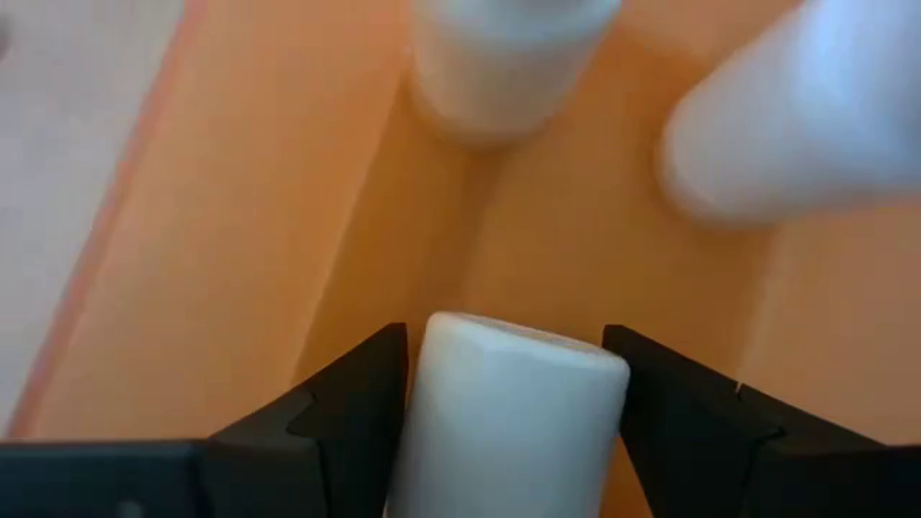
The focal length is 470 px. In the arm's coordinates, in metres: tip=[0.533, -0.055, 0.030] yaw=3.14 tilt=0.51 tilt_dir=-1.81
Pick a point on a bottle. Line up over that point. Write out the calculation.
Bottle: at (495, 430)
Where the gripper would land: (507, 344)
Offset right in the picture: about -0.008 m
Offset up in the picture: about -0.013 m
Picture right, in the arm's axes = (cos(yaw), sin(yaw)) = (cos(3.14), sin(3.14)) = (-1.000, 0.002)
Picture up, in the arm's axes = (-sin(yaw), cos(yaw)) = (-0.002, -1.000)
Move = offset right * picture right + offset up * picture up = -0.008 * (-1.000, 0.002) + (-0.013) * (-0.002, -1.000) = (0.008, 0.013) m
New position = tip + move = (0.533, -0.055) + (0.008, 0.013) = (0.541, -0.042) m
Length of the move = sqrt(0.008^2 + 0.013^2) = 0.015 m
Lined up before moving (within 0.02 m)? 0.015 < 0.02, so yes
